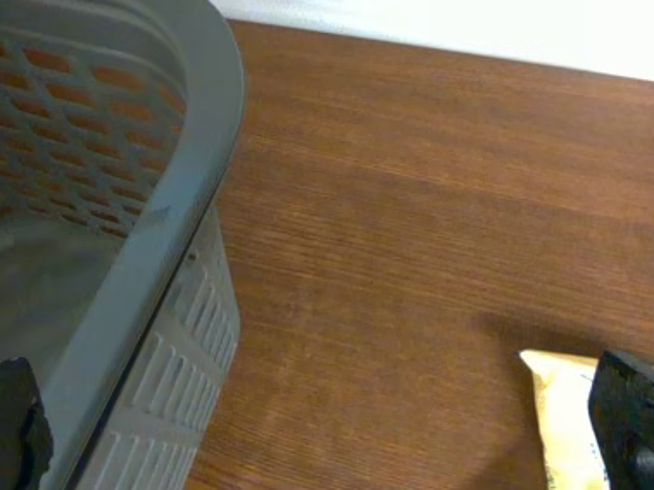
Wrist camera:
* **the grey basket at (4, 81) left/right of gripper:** left
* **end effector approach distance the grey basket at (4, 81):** 215 millimetres
